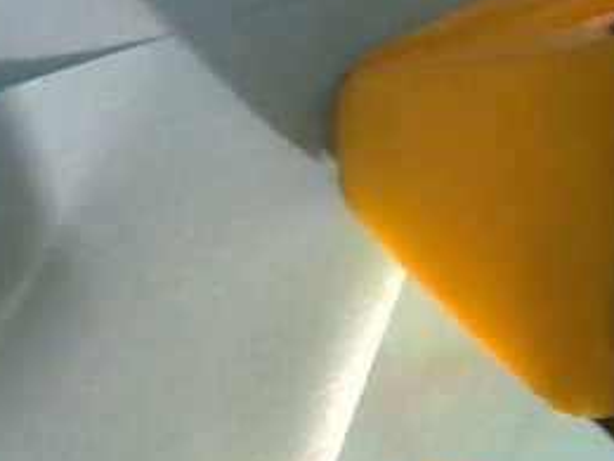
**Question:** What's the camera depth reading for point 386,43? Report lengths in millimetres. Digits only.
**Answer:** 103

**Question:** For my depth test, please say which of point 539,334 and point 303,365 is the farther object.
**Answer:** point 303,365

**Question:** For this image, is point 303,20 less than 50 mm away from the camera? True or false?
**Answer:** False.

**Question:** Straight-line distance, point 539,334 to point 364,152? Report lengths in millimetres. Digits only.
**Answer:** 28

